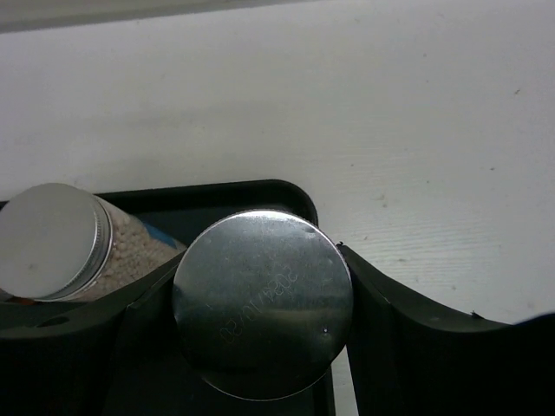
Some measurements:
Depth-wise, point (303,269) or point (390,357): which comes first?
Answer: Point (390,357).
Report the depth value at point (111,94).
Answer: 36.1 centimetres.
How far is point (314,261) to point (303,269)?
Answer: 0.4 centimetres.
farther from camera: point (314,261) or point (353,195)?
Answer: Point (353,195).
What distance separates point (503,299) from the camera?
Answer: 27.9 centimetres.
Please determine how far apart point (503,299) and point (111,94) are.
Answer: 42.3 centimetres.
